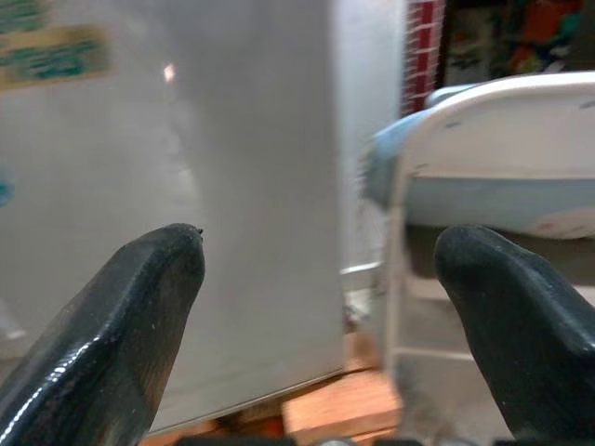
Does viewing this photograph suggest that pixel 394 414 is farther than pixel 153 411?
Yes

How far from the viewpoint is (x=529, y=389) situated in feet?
0.23

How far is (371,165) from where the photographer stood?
0.65 m

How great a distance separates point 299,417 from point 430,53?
2.804 feet

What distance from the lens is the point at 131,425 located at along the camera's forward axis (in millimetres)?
66

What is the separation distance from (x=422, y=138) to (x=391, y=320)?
400mm

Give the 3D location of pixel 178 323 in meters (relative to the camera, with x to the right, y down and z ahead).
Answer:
(-0.027, 0.023, 0.086)

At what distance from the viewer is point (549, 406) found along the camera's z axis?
64mm

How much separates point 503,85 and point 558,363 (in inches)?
19.08

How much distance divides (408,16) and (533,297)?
0.94 metres

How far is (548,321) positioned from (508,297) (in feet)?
0.04

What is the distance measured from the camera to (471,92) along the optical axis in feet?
1.54

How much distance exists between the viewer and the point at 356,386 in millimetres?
763

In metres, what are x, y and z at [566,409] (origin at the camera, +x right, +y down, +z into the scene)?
(0.044, 0.030, 0.061)

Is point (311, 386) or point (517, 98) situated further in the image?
point (311, 386)

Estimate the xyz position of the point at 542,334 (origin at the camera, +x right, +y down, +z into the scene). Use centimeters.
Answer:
(4.3, 1.9, 6.5)

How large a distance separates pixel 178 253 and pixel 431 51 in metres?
0.96

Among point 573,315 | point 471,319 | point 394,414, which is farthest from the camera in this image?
point 394,414

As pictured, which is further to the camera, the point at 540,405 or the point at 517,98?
the point at 517,98

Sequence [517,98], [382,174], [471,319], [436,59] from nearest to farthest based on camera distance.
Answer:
[471,319] < [517,98] < [382,174] < [436,59]

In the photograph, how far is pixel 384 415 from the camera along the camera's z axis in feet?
2.44

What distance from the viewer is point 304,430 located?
0.72 m

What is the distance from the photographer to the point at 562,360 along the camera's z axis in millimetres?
60
